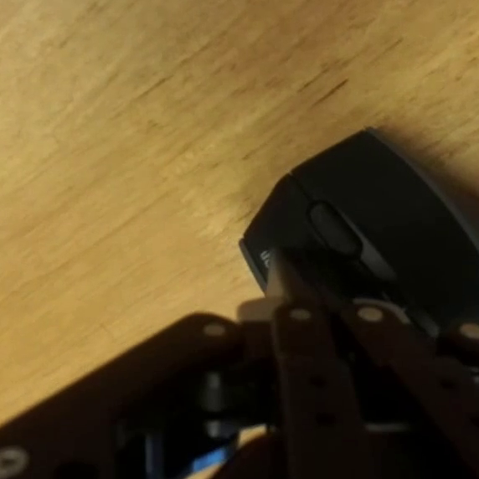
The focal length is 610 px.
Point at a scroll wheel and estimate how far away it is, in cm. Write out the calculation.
Location: (336, 228)
Endpoints: (312, 207), (358, 257)
Apparent size = sqrt((358 - 312)**2 + (257 - 207)**2) = 68 px
Physical size ~ 1.9 cm
Distance = focal length * physical size / apparent size = 610 * 1.9 / 68 = 17.0 cm
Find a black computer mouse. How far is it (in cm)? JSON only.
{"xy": [419, 238], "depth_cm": 16.3}
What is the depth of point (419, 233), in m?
0.163
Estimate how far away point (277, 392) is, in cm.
9.8
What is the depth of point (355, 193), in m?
0.169
